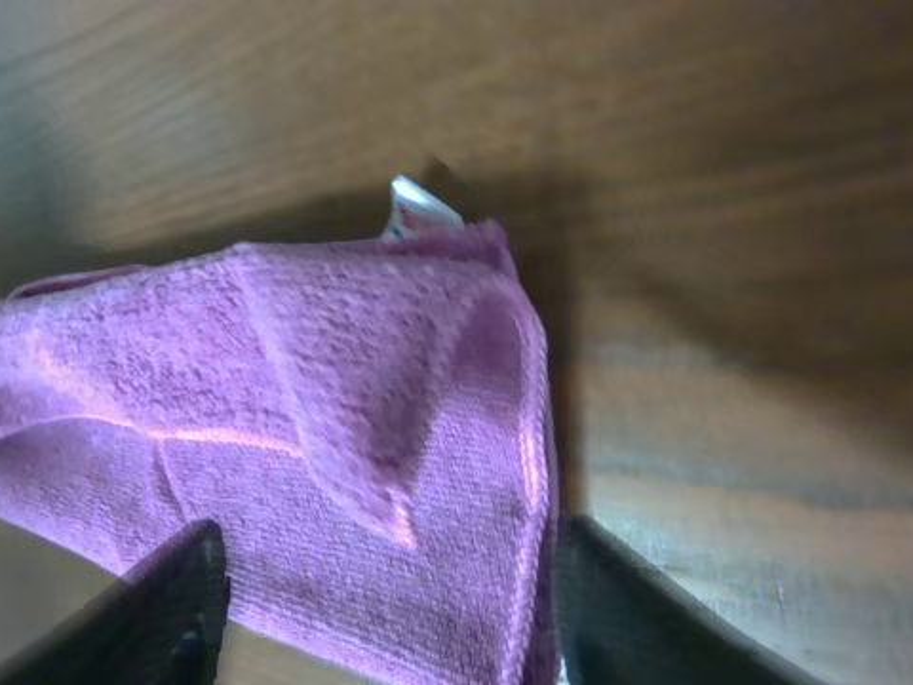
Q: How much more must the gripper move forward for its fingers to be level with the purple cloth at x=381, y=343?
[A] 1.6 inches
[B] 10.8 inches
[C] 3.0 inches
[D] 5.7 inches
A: A
